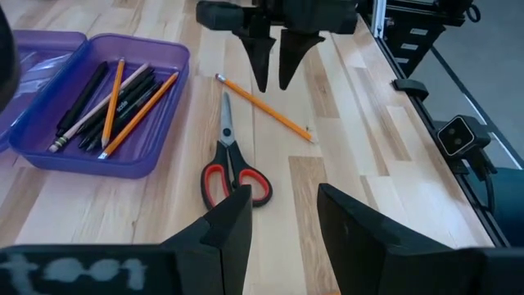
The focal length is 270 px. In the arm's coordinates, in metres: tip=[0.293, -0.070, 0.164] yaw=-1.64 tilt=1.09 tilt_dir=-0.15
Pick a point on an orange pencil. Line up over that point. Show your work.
Orange pencil: pixel (106, 135)
Spot straight below the gripper: below the image
Offset right in the image: about -0.165 m
Offset up in the image: about 0.149 m
Image right, in the arm's axes = (cos(yaw), sin(yaw)) = (cos(-1.64), sin(-1.64)) = (-0.069, -0.998)
Image up, in the arm's axes = (-sin(yaw), cos(yaw)) = (0.998, -0.069)
Move = offset right * image right + offset up * image up = -0.165 * (-0.069, -0.998) + 0.149 * (0.998, -0.069) = (0.160, 0.154) m
Goal = tip + move = (0.293, -0.070) + (0.160, 0.154) = (0.453, 0.084) m
Length of the move = sqrt(0.160^2 + 0.154^2) = 0.222 m
Lined up before moving (within 0.02 m)? 0.222 >= 0.02, so no
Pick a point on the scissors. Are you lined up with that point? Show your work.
Scissors: pixel (226, 144)
Spot straight below the gripper: below the image
Offset right in the image: about -0.032 m
Offset up in the image: about 0.165 m
Image right, in the arm's axes = (cos(yaw), sin(yaw)) = (cos(-1.64), sin(-1.64)) = (-0.069, -0.998)
Image up, in the arm's axes = (-sin(yaw), cos(yaw)) = (0.998, -0.069)
Move = offset right * image right + offset up * image up = -0.032 * (-0.069, -0.998) + 0.165 * (0.998, -0.069) = (0.167, 0.021) m
Goal = tip + move = (0.293, -0.070) + (0.167, 0.021) = (0.460, -0.049) m
Length of the move = sqrt(0.167^2 + 0.021^2) = 0.168 m
Lined up (within 0.02 m)? 0.168 >= 0.02, so no
